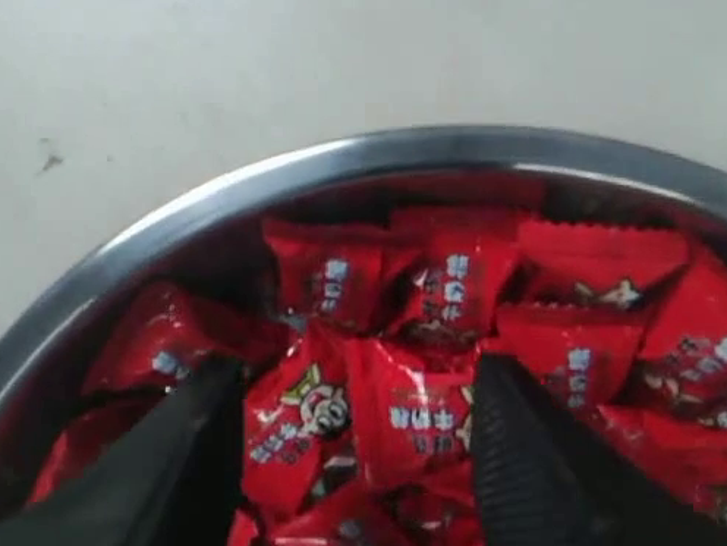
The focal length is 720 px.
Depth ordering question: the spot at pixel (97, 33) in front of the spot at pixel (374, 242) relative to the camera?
no
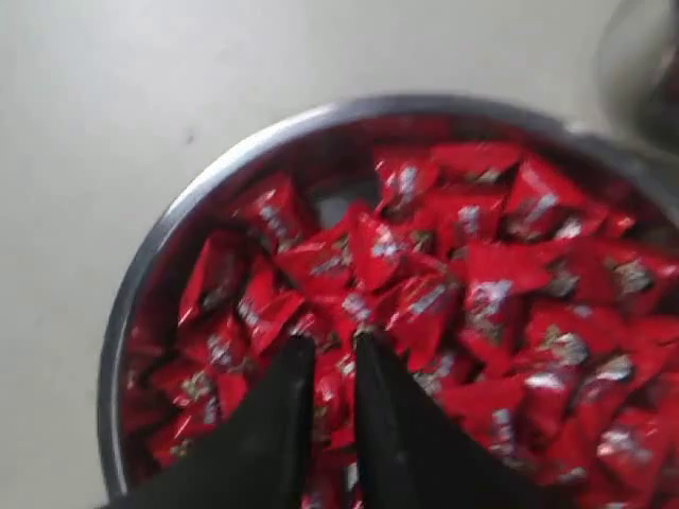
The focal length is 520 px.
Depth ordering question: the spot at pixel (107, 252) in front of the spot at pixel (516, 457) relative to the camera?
no
